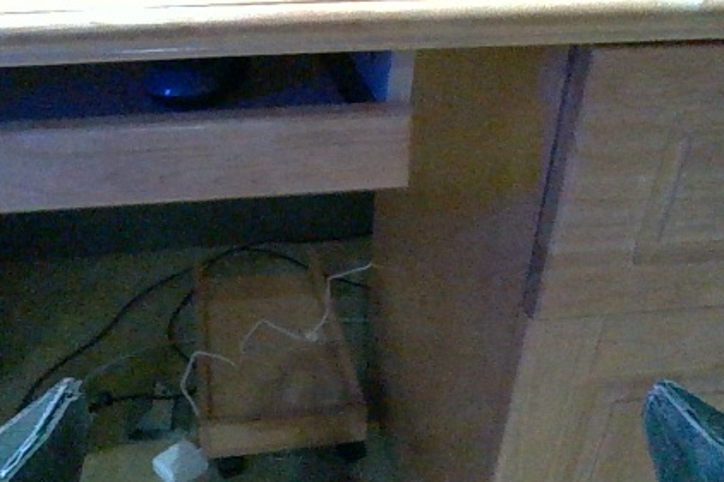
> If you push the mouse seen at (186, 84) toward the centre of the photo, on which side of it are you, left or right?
left
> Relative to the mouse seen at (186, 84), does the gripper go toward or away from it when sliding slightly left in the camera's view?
toward
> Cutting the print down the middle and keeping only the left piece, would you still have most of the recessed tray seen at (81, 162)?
yes
